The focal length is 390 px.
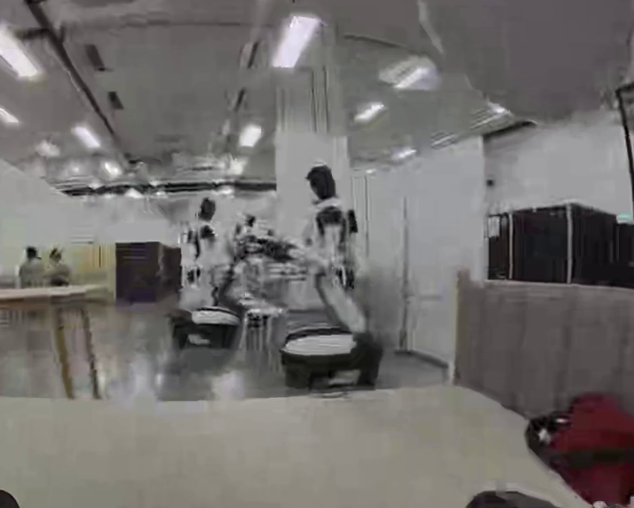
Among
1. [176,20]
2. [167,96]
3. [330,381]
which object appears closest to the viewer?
[330,381]

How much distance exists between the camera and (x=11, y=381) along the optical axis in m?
2.29

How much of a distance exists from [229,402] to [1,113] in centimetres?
869.4

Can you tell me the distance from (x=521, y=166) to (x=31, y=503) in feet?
28.02

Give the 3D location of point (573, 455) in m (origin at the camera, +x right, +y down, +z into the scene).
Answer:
(0.485, 0.333, 0.545)

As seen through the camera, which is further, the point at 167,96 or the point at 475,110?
the point at 475,110

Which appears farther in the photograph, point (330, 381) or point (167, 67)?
point (167, 67)

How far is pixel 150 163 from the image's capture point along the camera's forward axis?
7.98 m

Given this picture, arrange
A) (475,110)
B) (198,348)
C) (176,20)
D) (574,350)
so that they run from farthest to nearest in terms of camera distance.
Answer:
(475,110) > (176,20) > (198,348) > (574,350)

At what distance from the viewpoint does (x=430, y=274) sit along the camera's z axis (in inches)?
125.47

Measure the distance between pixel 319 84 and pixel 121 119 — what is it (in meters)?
4.68

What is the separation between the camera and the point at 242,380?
2693mm

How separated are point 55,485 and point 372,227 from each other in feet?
12.74

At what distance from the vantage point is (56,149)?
679.7 centimetres

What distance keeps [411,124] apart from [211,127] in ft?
15.31

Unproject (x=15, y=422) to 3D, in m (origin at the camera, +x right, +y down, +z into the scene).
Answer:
(-0.755, 0.412, 0.702)

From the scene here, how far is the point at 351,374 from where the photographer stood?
250.7cm

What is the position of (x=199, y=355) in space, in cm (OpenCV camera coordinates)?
(-110.0, 94.9, 343.4)

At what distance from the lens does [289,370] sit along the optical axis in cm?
256.5

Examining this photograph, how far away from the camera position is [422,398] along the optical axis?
106.3 centimetres

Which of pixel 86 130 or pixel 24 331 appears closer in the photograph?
pixel 24 331

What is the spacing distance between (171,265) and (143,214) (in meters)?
1.27

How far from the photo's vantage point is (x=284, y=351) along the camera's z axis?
2.59 meters
